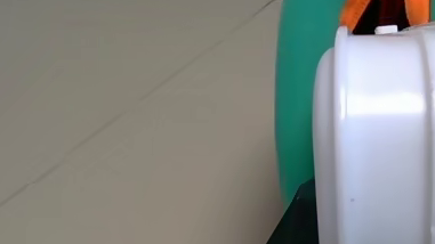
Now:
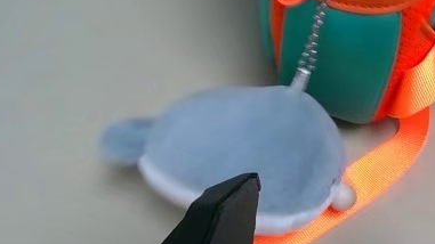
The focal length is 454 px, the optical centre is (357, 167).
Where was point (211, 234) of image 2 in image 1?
on the gripper
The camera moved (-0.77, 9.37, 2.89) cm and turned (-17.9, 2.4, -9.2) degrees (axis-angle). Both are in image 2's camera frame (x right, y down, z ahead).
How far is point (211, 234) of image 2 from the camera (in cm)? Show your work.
In image 1: it moves with the camera, so can't triangulate
Depth ≈ 9.0 cm
